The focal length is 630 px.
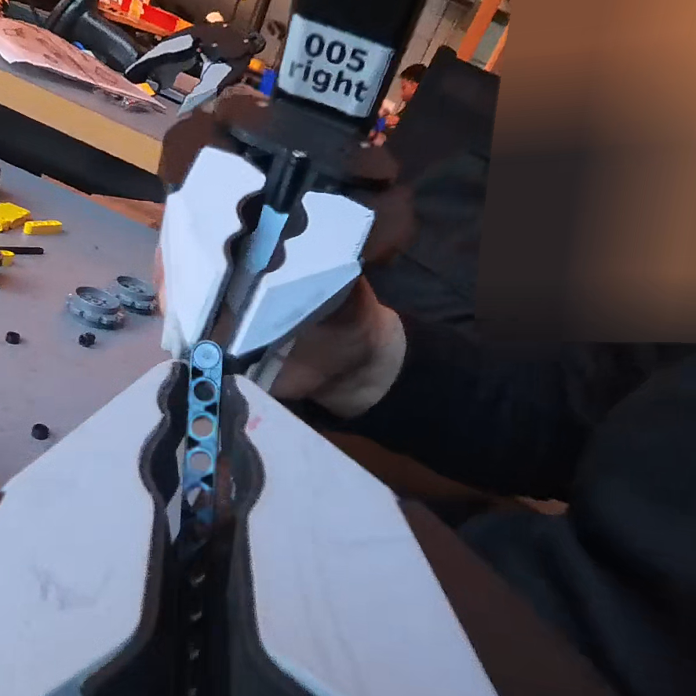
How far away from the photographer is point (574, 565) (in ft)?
0.85

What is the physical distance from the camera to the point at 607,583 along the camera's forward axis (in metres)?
0.25

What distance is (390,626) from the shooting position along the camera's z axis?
0.07 metres

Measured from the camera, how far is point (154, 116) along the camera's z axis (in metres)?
0.74

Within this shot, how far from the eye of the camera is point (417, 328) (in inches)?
14.37

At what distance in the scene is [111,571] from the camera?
74 mm

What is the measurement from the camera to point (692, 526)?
237 mm

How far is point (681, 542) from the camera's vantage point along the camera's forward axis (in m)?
0.23

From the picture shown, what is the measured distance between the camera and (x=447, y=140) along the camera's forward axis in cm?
136.4
